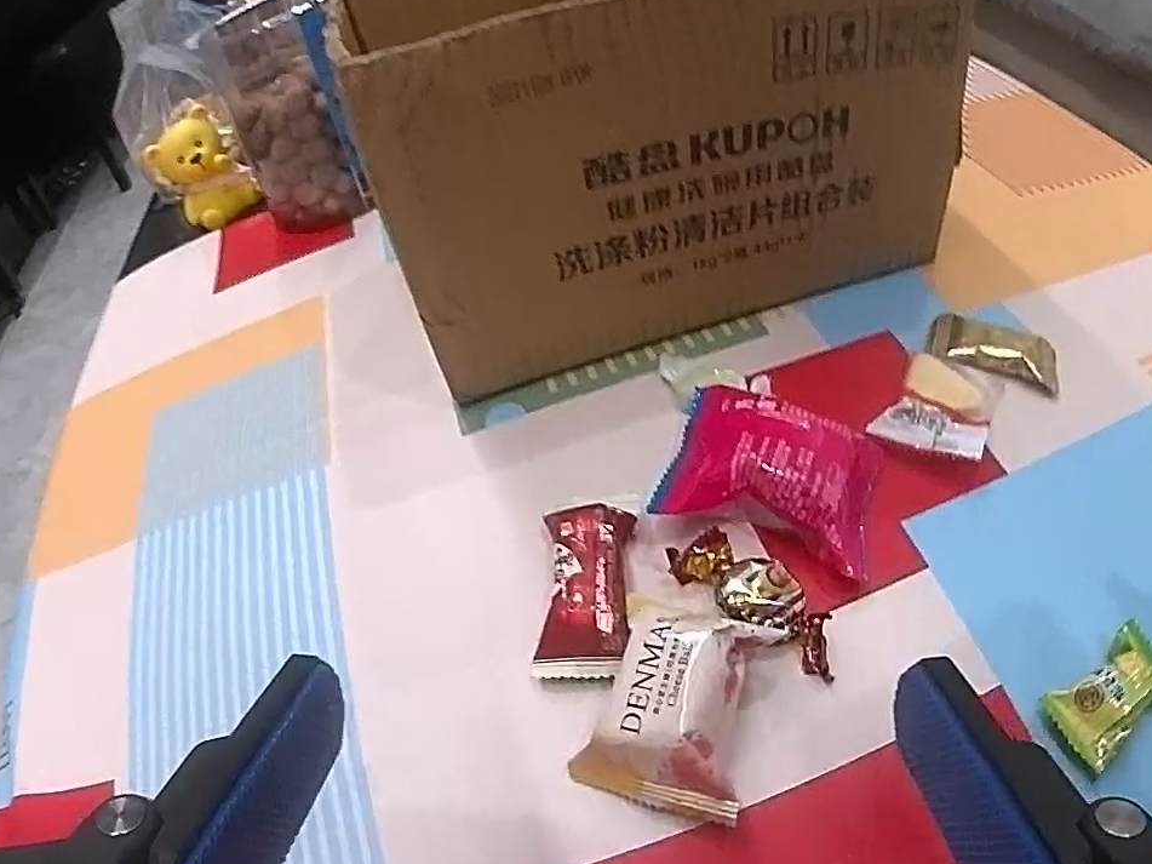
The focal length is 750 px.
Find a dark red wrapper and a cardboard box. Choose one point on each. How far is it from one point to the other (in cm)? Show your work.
Dark red wrapper: at (588, 628), depth ≈ 21.5 cm
Cardboard box: at (655, 124), depth ≈ 22.9 cm
Difference in the image plane ≈ 16.2 cm
Depth difference = 22.9 - 21.5 = 1.4 cm
Straight-line distance = sqrt(difference in the image plane^2 + depth difference^2) = sqrt(16.2^2 + 1.4^2) = 16.3 cm
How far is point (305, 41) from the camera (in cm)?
33.5
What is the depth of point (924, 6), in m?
0.216
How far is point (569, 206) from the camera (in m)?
0.244
